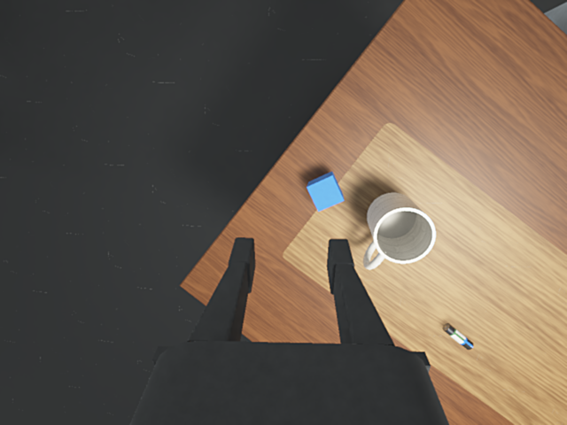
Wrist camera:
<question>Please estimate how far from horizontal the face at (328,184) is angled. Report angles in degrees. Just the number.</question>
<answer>1</answer>
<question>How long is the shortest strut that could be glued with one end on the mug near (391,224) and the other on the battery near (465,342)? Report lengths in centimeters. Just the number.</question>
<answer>16.1</answer>
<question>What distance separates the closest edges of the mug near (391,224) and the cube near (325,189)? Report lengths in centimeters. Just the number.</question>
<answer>4.3</answer>
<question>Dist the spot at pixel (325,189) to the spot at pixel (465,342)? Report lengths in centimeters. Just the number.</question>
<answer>32.9</answer>
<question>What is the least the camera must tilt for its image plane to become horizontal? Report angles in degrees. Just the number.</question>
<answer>18</answer>
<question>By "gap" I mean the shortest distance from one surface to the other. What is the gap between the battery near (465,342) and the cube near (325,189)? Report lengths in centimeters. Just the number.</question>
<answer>26.5</answer>
